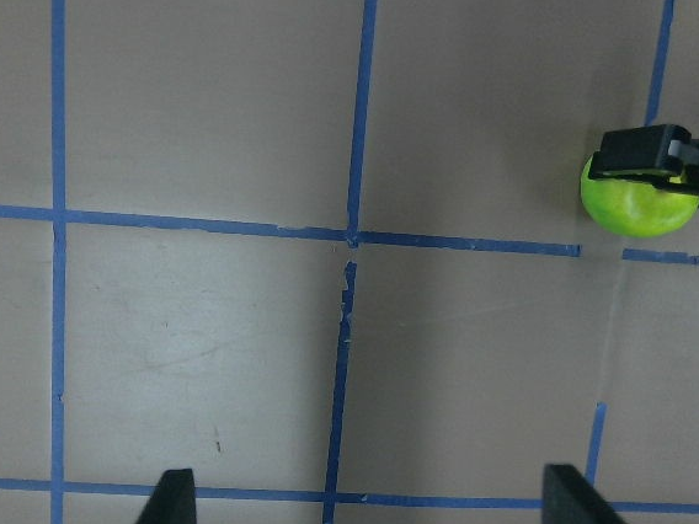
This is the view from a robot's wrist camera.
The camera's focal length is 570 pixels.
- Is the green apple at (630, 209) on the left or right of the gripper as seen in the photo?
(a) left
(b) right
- b
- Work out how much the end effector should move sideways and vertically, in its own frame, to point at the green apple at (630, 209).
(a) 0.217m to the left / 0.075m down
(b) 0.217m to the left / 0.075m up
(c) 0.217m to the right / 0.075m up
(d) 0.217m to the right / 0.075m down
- c
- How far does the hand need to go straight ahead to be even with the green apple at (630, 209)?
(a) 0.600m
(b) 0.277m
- b
